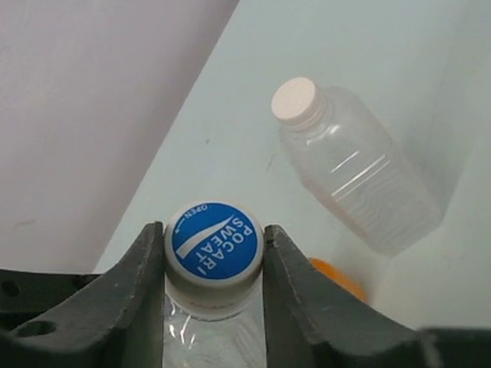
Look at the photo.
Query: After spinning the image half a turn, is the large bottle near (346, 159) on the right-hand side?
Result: no
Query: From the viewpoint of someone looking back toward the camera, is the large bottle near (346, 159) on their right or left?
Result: left
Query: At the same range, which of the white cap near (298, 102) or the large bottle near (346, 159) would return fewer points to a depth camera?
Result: the white cap
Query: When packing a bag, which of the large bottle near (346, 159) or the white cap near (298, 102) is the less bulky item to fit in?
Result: the white cap
